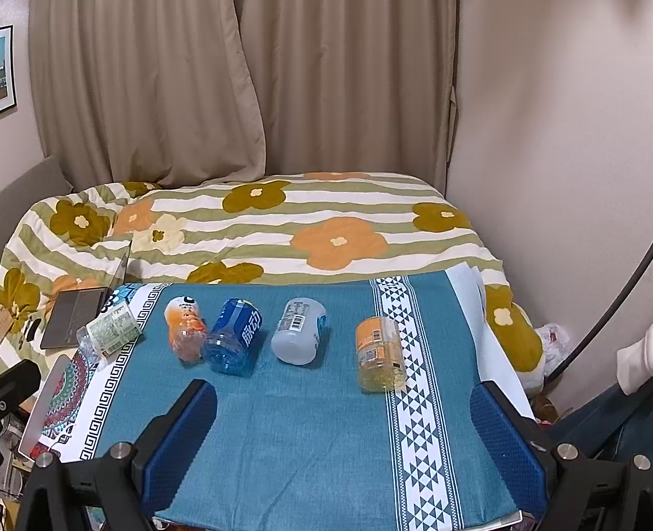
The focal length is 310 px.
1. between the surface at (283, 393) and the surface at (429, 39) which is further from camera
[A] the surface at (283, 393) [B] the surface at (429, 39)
[B] the surface at (429, 39)
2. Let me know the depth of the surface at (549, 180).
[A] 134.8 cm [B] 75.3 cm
[B] 75.3 cm
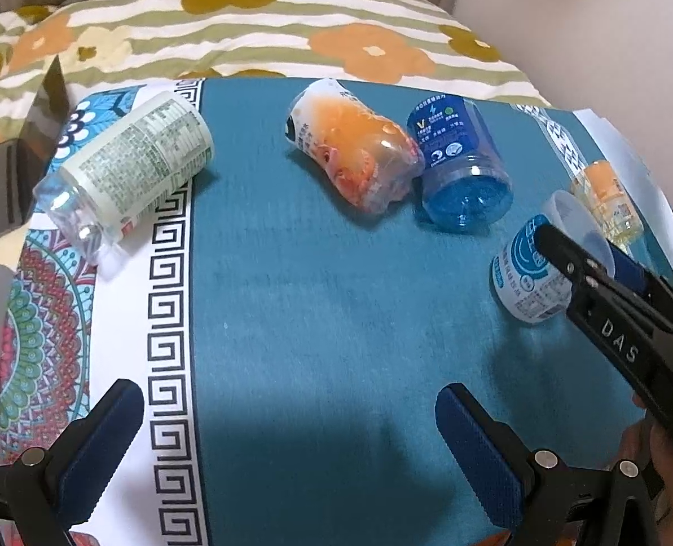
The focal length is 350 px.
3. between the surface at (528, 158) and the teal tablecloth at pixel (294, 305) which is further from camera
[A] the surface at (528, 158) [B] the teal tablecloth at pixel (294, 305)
[A] the surface at (528, 158)
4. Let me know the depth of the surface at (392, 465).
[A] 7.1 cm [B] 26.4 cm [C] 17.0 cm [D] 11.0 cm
[C] 17.0 cm
